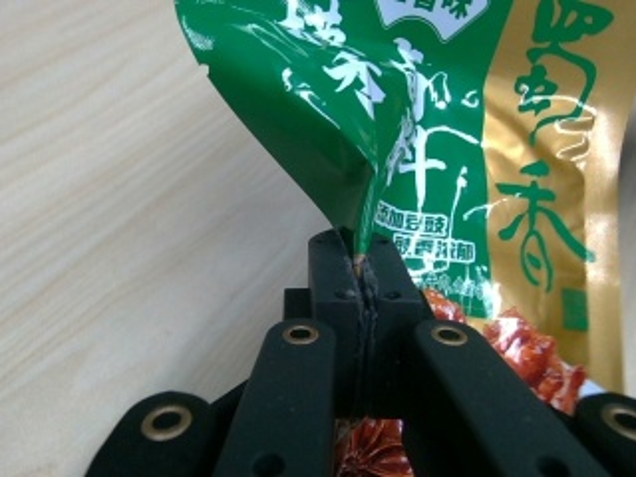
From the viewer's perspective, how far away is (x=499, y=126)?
5.17 inches

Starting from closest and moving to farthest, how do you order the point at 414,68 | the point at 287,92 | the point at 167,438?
the point at 167,438 < the point at 287,92 < the point at 414,68

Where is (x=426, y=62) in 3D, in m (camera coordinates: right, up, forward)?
(0.031, 0.050, 0.123)

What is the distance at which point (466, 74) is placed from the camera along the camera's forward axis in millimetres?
128

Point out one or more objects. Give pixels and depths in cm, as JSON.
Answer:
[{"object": "desk", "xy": [68, 199], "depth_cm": 18.7}, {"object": "snack bag", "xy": [446, 150], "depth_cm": 12.6}]

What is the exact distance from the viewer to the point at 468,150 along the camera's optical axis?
0.128 metres

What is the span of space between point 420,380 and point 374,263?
0.097ft

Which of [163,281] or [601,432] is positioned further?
[163,281]

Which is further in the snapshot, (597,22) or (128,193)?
(128,193)

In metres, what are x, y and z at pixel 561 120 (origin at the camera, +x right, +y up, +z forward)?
(0.078, 0.038, 0.139)

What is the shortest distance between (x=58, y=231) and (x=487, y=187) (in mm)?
166

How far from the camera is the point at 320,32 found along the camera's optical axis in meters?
0.103

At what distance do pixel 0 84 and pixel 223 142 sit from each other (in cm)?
12.3

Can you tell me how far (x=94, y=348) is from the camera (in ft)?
0.502

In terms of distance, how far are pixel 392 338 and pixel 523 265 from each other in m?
0.079

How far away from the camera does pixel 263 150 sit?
214 millimetres

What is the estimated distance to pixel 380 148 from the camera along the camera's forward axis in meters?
0.099

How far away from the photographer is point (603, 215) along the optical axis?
0.144 metres
